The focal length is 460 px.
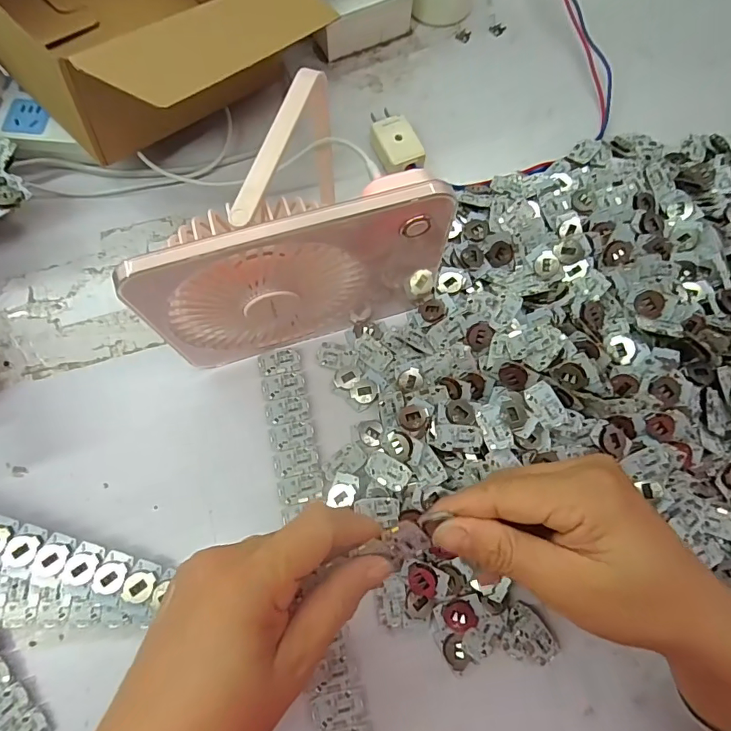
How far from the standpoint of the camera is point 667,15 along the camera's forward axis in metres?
0.466

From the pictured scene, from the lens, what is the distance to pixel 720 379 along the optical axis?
12.27 inches

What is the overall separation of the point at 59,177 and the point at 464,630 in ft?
1.501

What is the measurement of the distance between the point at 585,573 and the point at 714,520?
0.172m

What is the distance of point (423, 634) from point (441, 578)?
0.038 m

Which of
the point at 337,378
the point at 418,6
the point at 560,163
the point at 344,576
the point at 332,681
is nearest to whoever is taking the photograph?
the point at 344,576

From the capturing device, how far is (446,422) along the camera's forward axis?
0.994 ft

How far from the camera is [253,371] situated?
1.093 feet

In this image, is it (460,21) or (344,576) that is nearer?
(344,576)

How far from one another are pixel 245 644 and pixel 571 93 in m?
0.487

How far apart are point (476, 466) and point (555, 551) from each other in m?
0.091

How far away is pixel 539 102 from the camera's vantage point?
0.420 m

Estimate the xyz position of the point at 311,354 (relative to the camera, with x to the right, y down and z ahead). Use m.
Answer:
(-0.040, -0.008, 0.338)

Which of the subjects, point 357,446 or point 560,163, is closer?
point 357,446

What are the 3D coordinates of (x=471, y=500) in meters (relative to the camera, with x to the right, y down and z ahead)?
(0.051, 0.064, 0.221)

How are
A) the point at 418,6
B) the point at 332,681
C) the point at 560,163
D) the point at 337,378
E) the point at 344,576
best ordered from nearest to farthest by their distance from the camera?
the point at 344,576, the point at 332,681, the point at 337,378, the point at 560,163, the point at 418,6

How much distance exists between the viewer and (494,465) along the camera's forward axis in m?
0.295

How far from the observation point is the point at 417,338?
33.2cm

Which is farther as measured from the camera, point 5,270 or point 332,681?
point 5,270

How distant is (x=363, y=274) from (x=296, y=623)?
23.1 centimetres

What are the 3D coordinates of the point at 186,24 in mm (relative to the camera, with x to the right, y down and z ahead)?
(-115, -220, 298)

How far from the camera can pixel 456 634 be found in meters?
0.283

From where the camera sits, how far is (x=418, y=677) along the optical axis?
280 mm
